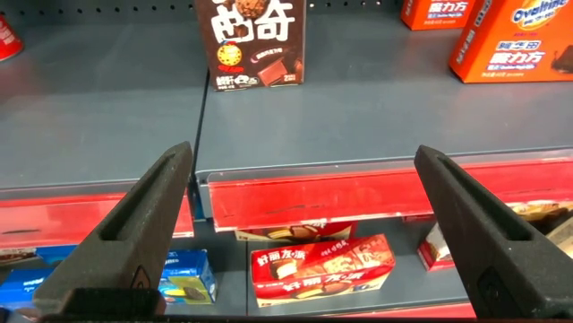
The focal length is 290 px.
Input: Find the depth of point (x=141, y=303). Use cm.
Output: 6.1 centimetres
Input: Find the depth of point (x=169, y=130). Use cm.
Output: 24.4 centimetres
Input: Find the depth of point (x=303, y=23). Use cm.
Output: 24.3 centimetres
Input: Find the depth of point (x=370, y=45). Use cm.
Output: 35.0 centimetres
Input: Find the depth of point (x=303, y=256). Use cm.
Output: 49.8 centimetres
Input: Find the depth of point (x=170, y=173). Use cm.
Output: 10.0 centimetres
